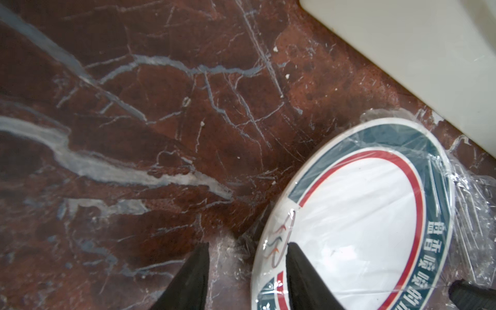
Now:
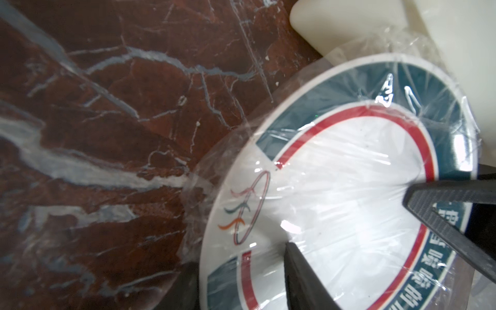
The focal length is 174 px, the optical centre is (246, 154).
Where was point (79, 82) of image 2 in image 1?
[95, 91]
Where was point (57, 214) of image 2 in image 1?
[84, 205]
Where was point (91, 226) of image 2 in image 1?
[111, 217]
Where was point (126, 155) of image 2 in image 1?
[137, 155]
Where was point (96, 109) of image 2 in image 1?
[110, 115]
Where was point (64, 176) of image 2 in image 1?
[88, 174]
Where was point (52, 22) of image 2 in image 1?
[70, 40]
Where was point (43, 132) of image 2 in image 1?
[70, 137]
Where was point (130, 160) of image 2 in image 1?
[141, 160]
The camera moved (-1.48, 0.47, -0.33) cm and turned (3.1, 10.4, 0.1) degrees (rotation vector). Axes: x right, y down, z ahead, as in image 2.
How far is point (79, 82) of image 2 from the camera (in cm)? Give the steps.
In image 1: (95, 91)
Lens distortion: small
With the camera's turn undone = (95, 91) rotated by (-3.1, -10.4, -0.1) degrees = (33, 90)
Shift in x = 33 - 79 = -46 px
Pixels from centre = 33 - 246 = -213 px
Depth = (focal length * move right - pixels from centre * move ahead) / shift = (174 * (-1.48) - (-213) * (-0.33)) / (-46) = (-257.52 - 70.29) / (-46) = -327.81 / (-46) = 7.1 cm
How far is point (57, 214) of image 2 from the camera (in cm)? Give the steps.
In image 1: (84, 205)
Lens distortion: small
With the camera's turn undone = (84, 205) rotated by (-3.1, -10.4, -0.1) degrees = (8, 229)
Shift in x = 8 - 57 = -49 px
Pixels from centre = 8 - 246 = -238 px
Depth = (focal length * move right - pixels from centre * move ahead) / shift = (174 * (-1.48) - (-238) * (-0.33)) / (-49) = (-257.52 - 78.54) / (-49) = -336.06 / (-49) = 6.9 cm
